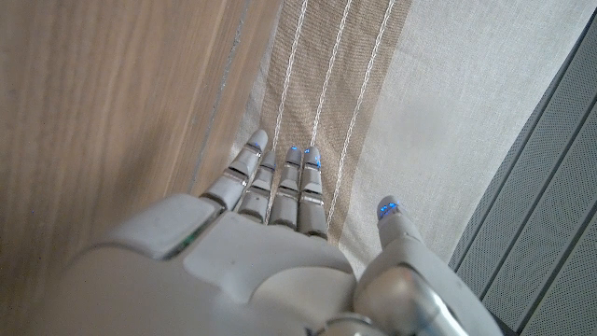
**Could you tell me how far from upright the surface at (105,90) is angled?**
Around 90 degrees

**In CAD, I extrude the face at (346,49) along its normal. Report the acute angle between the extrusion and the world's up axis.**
Around 88 degrees

